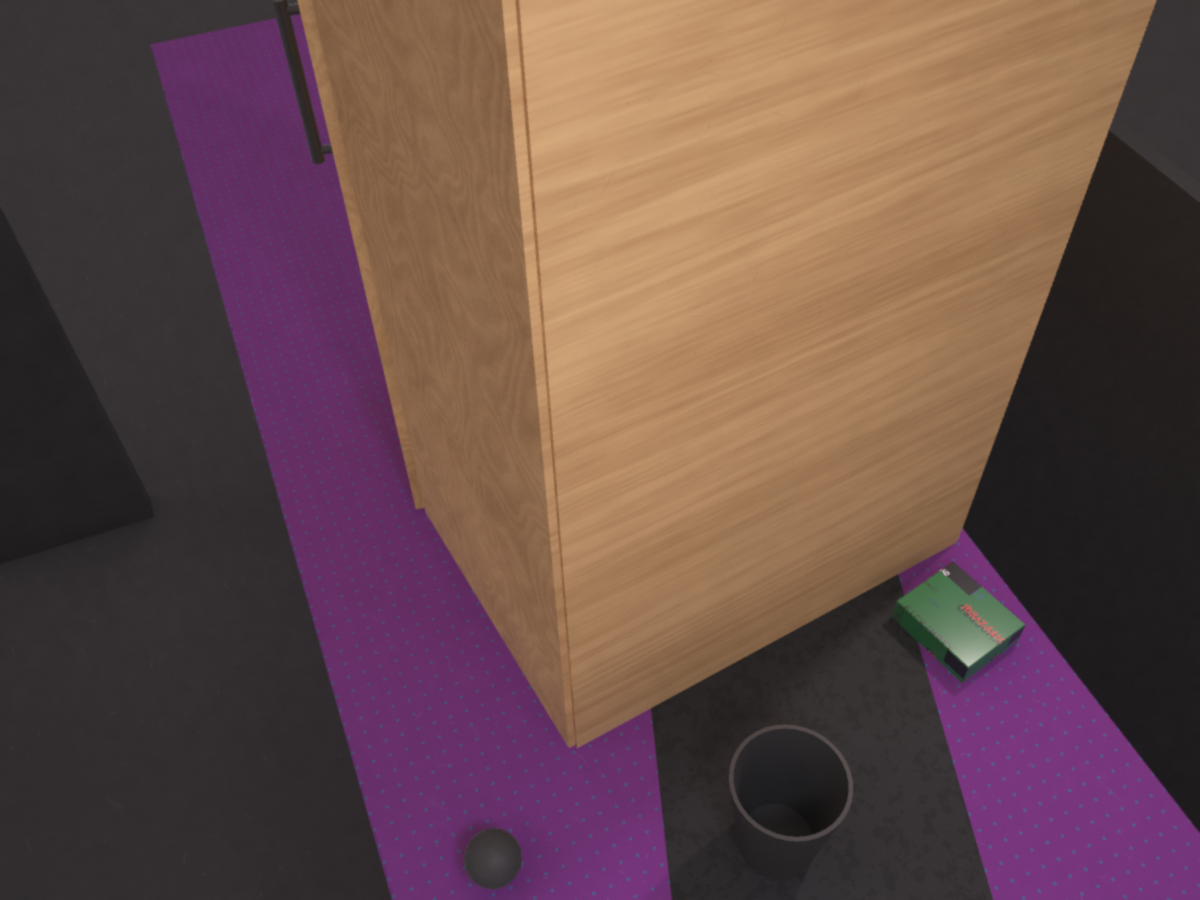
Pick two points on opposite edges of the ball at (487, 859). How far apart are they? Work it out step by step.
Real size ≈ 4.1 cm
Edges: (464, 859), (521, 859)
Size in the image = 521 - 464 = 57 px
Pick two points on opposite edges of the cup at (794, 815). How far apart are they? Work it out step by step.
Real size ≈ 10.5 cm
Edges: (783, 725), (802, 871)
Size in the image = √((802 - 783)² + (871 - 725)²) = 147 px
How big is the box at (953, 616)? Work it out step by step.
Real size ≈ 8.5 cm
Edges: (920, 584), (995, 656)
Size in the image = √((995 - 920)² + (656 - 584)²) = 104 px
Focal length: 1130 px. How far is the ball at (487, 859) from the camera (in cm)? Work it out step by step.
Distance = focal length · real size / size in the image = 1130 · 4.1 / 57 = 81.3 cm
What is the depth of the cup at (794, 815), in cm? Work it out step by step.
Distance = focal length · real size / size in the image = 1130 · 10.5 / 147 = 80.7 cm
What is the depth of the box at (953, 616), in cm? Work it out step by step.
Distance = focal length · real size / size in the image = 1130 · 8.5 / 104 = 92.4 cm
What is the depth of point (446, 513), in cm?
98.3
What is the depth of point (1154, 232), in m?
1.097
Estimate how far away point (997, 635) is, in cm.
94.7
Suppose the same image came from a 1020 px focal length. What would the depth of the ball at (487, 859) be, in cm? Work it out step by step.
Distance = focal length · real size / size in the image = 1020 · 4.1 / 57 = 73.4 cm
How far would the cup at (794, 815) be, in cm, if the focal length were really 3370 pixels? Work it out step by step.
Distance = focal length · real size / size in the image = 3370 · 10.5 / 147 = 240.7 cm
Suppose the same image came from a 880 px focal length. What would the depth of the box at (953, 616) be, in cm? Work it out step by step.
Distance = focal length · real size / size in the image = 880 · 8.5 / 104 = 71.9 cm
